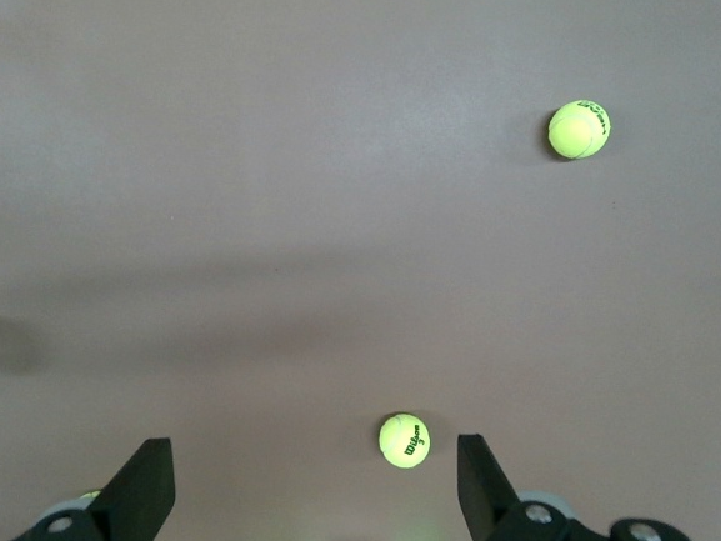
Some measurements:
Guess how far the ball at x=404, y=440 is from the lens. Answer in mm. 644 mm
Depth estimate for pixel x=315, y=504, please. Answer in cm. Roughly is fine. 72 cm
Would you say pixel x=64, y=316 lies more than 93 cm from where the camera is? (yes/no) no
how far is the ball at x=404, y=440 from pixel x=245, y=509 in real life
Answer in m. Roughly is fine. 0.28 m
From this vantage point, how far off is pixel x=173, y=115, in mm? 614 mm
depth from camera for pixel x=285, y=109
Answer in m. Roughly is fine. 0.61 m
